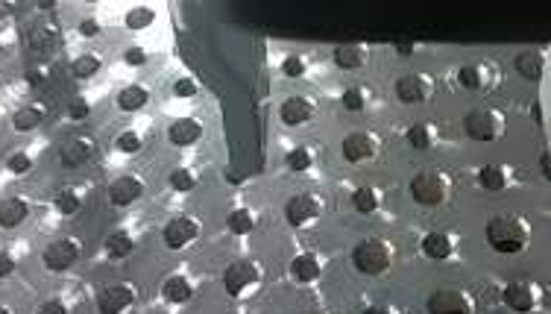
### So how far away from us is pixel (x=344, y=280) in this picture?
18.5 cm.

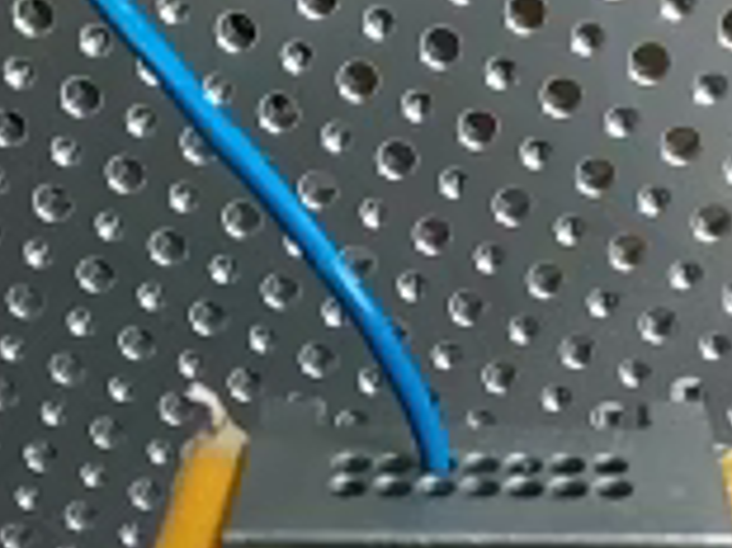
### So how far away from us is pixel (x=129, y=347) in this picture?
35.4 cm.

